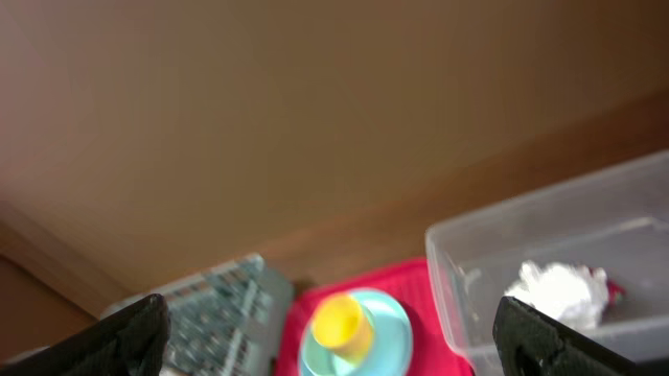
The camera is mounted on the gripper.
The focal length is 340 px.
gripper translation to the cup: right 1.3 centimetres, then down 28.6 centimetres, then forward 25.7 centimetres
